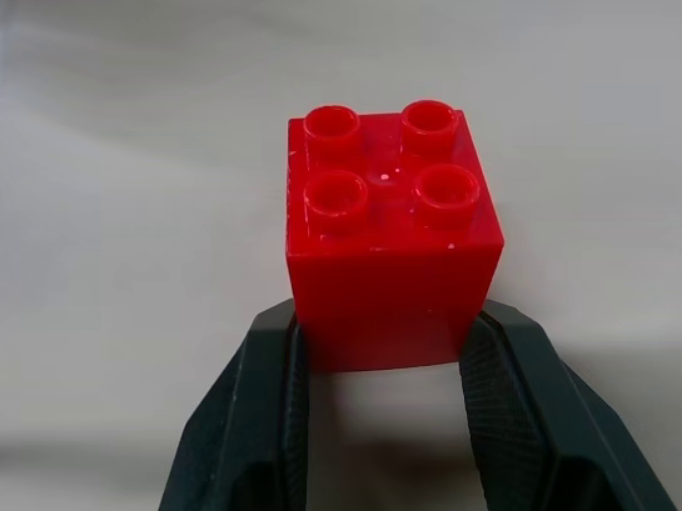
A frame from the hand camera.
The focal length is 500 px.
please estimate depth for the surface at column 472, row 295 3.0 inches, roughly.
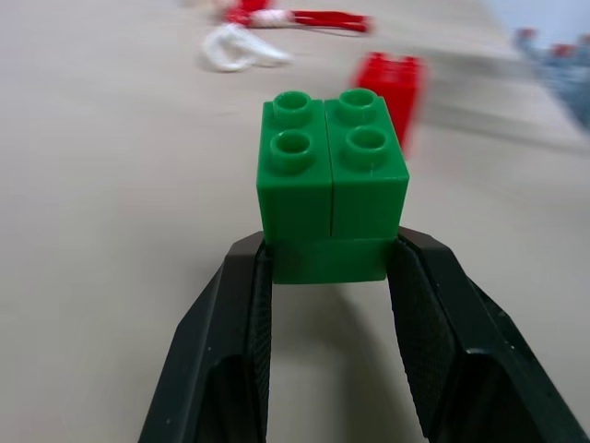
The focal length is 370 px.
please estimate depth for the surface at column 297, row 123 3.7 inches, roughly.
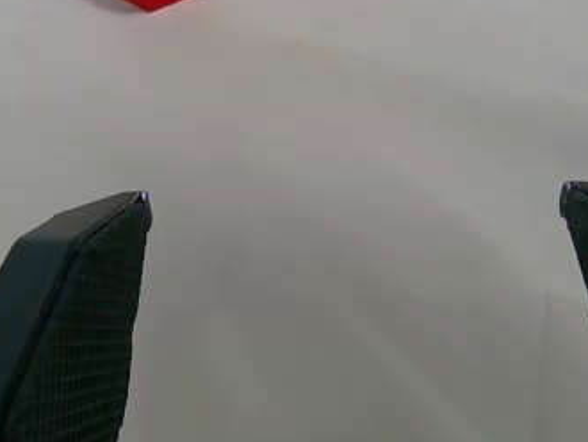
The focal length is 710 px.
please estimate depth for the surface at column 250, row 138 8.9 inches, roughly.
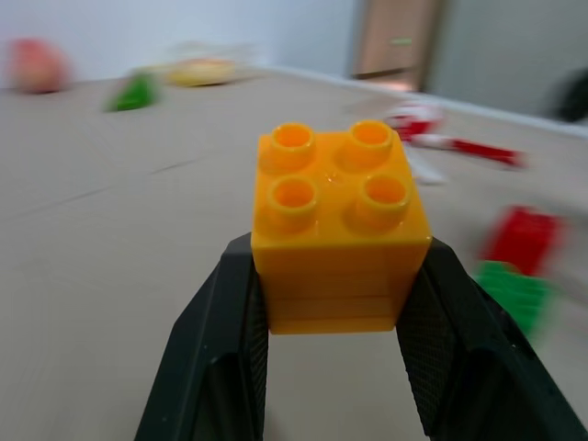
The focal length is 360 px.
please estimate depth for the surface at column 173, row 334 2.4 inches, roughly.
